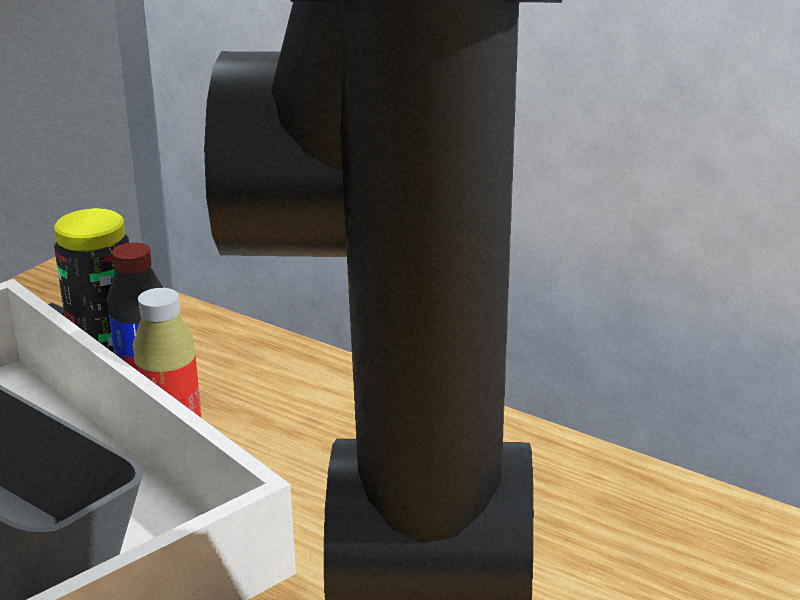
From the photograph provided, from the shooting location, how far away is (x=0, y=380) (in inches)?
44.03

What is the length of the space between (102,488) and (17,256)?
2459mm

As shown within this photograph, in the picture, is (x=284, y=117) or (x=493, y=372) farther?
(x=493, y=372)

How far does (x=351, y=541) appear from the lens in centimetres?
68.7

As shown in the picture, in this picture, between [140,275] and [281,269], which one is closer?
[140,275]

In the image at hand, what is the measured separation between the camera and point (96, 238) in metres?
1.06

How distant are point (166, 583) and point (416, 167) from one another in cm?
38.5

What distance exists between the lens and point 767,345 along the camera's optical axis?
109.9 centimetres

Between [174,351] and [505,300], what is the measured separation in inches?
16.71

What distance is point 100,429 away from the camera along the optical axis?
1050 mm

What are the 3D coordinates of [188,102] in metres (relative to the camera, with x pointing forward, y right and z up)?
(1.385, -0.224, 0.209)

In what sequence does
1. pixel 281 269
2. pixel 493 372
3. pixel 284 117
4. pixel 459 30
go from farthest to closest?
pixel 281 269 > pixel 493 372 > pixel 284 117 > pixel 459 30

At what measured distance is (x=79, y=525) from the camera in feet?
2.66

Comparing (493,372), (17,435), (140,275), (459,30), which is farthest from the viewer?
(140,275)

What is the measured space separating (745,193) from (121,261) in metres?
0.50

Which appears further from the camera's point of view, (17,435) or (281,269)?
(281,269)

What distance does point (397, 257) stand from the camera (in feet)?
1.91

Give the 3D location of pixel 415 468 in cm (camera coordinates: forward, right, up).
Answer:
(65.5, 0.8, -8.4)

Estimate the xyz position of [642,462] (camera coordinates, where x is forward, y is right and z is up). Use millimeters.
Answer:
(1006, 187, -125)

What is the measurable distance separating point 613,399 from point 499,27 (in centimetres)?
73.3

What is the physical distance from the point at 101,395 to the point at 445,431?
1.534 ft

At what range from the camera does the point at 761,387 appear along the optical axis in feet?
3.67

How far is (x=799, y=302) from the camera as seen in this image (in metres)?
1.07
